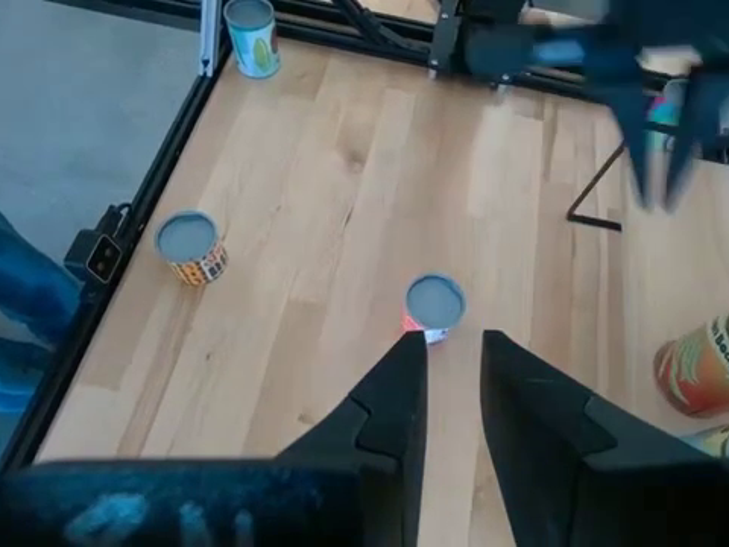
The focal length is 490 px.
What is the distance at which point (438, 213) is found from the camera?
2.066 feet

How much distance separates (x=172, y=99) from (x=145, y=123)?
14.1 centimetres

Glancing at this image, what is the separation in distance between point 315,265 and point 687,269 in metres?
0.395

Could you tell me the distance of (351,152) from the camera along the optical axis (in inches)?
26.29

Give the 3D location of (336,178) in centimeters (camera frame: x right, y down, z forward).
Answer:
(-3.6, -12.6, 64.8)

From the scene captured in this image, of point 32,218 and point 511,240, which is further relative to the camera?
point 32,218

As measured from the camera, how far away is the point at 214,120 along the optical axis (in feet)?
2.238

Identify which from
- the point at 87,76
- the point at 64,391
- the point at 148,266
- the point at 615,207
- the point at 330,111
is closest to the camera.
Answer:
the point at 64,391

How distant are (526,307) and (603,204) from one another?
20.2cm

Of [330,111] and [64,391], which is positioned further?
[330,111]

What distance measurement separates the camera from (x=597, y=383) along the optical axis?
53.8 centimetres

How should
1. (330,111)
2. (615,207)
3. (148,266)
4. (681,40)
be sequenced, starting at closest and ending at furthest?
1. (681,40)
2. (148,266)
3. (615,207)
4. (330,111)

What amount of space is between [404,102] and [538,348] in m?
0.400

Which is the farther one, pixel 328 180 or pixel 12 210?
pixel 12 210

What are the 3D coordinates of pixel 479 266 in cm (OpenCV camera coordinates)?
(14.4, -0.9, 59.9)

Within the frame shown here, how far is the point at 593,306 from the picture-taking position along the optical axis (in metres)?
0.580

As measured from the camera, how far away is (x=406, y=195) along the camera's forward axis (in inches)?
25.21

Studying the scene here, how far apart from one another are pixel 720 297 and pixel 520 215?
0.263m

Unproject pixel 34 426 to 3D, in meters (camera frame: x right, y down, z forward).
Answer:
(-0.328, 0.152, 0.503)

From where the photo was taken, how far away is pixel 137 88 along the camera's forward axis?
1858mm

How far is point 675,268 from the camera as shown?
1.425 ft

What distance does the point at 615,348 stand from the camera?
0.556 m

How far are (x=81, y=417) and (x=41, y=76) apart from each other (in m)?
1.859
